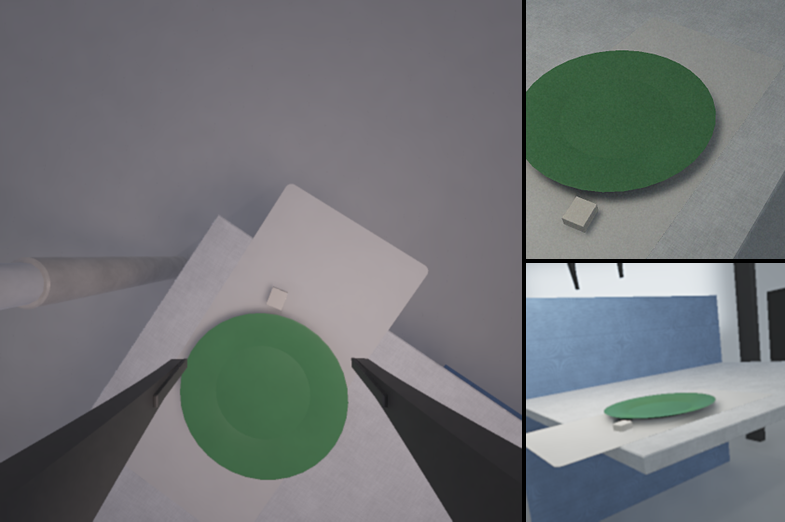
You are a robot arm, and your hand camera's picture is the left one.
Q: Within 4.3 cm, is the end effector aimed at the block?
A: Yep.
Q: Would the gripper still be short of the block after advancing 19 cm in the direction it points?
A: Yep.
